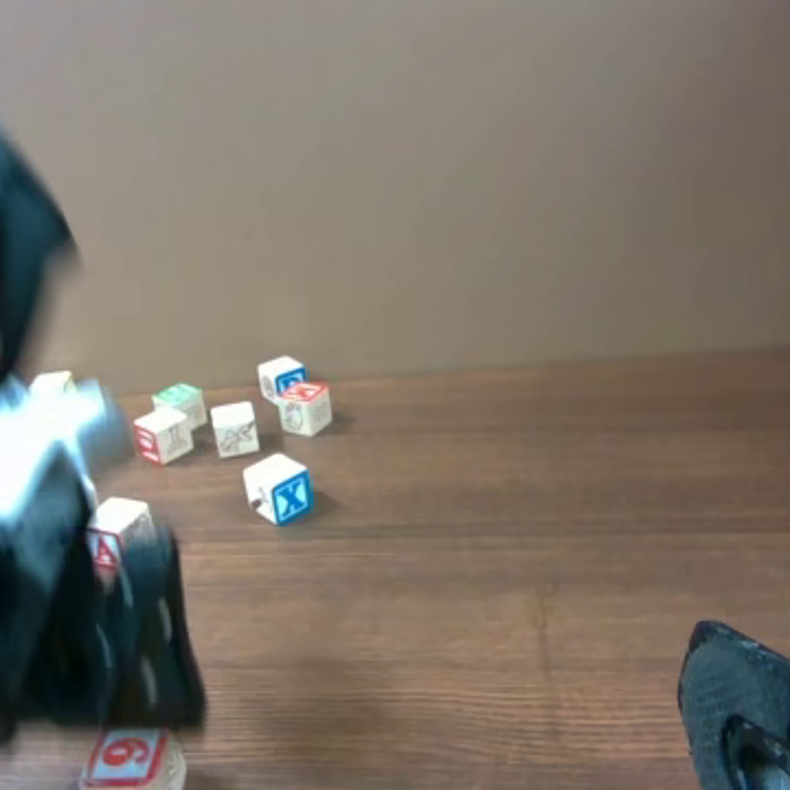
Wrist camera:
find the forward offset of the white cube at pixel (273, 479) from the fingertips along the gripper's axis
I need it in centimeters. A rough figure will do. Estimated 31 cm.
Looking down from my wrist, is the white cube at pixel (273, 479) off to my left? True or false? True.
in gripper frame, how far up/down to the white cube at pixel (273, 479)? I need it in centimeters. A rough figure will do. The gripper should go 16 cm down.
